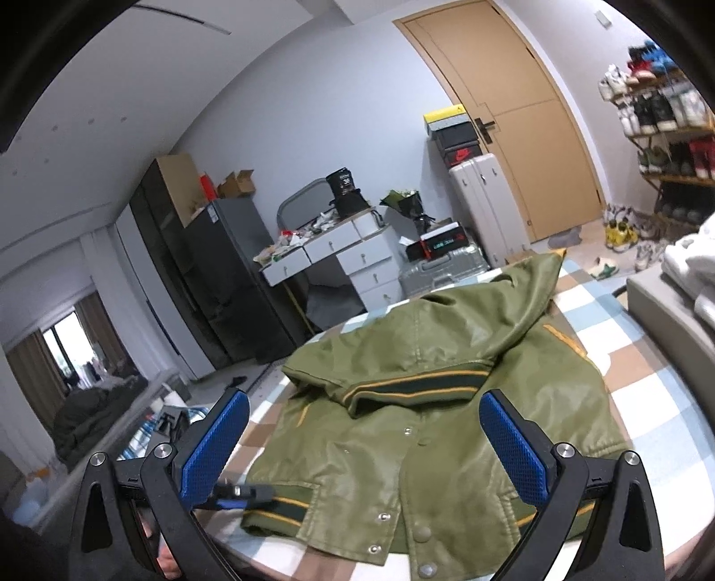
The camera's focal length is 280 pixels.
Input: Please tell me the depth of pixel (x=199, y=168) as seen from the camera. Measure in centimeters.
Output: 210.6
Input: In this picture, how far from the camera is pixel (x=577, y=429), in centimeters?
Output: 15.6
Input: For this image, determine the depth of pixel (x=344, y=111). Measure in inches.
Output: 64.5
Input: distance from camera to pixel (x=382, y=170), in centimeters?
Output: 176.0
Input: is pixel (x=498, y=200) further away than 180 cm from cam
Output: no
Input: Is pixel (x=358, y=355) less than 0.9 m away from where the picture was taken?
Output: yes
